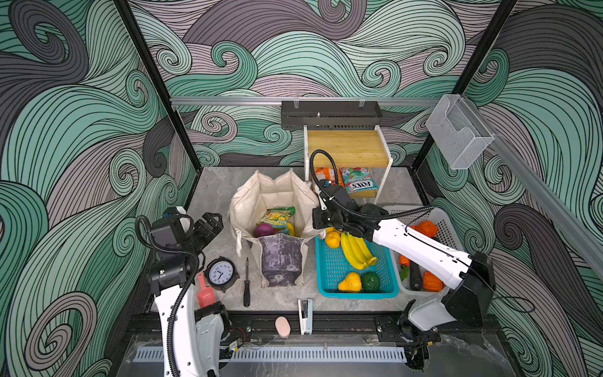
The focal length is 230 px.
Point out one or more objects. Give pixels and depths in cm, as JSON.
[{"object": "white slotted cable duct", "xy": [295, 354], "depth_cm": 71.5}, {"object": "silver aluminium rail", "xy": [424, 101], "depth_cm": 96.5}, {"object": "black handled screwdriver", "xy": [247, 285], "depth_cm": 83.6}, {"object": "yellow pear", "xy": [352, 282], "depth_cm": 79.3}, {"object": "black alarm clock", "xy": [220, 273], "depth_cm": 84.7}, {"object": "white stapler", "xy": [305, 306], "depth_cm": 77.3}]
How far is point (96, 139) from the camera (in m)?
0.648
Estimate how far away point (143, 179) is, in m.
0.842
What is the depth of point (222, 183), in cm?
116.9
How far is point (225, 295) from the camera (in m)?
0.826
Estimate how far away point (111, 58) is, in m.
0.697
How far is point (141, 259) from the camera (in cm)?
83.1
